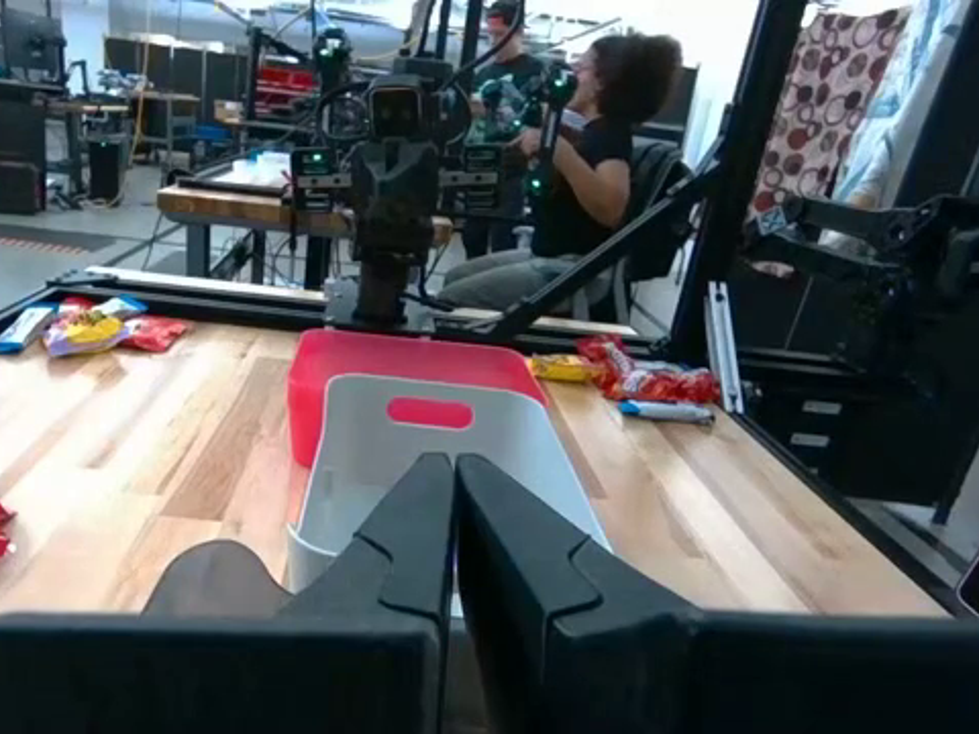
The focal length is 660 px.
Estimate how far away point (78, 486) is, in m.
0.422
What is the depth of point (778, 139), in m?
3.339
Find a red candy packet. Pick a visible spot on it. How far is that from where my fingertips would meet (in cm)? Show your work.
Where the fingertips would meet: pixel (459, 488), depth ≈ 11.0 cm
Red candy packet: pixel (635, 380), depth ≈ 66.9 cm
Ahead = object depth - fingertip depth = 66.9 - 11.0 = 55.9 cm
Right of the fingertips ≈ 23.1 cm
Down from the fingertips ≈ -1.1 cm
Total distance = √(ahead² + right² + down²) = √(55.9² + 23.1² + (-1.1)²) = 60.5 cm
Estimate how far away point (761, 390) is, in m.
0.775
